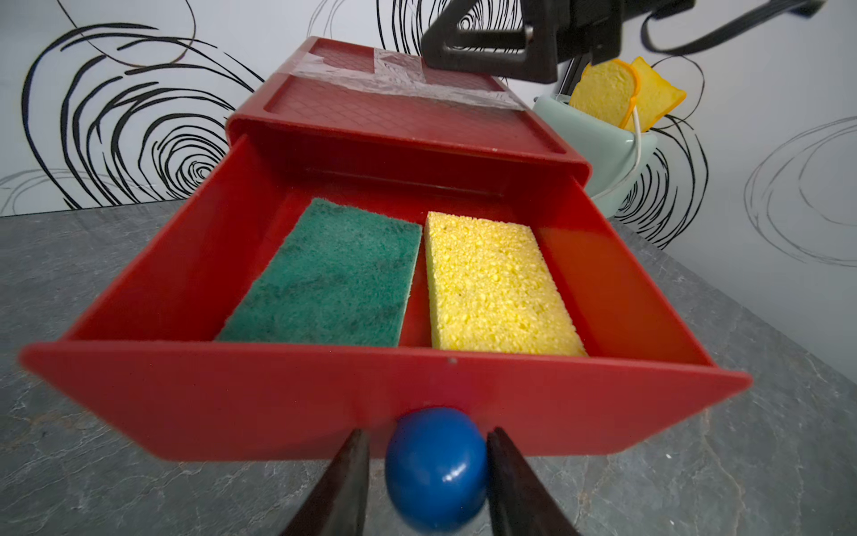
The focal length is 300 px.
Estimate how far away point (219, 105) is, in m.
0.439
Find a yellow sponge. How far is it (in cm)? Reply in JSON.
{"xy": [495, 302], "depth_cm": 15.1}
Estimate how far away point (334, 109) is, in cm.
16.7
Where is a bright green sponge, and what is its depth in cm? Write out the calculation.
Pixel: (331, 289)
Endpoints: (265, 268), (407, 301)
Span in pixels = √((407 - 265)² + (301 - 268)²) = 146 px
Actual span ≈ 7.0 cm
Distance = focal length · actual span / span in pixels = 300 · 7.0 / 146 = 14.4 cm
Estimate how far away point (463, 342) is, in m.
0.131
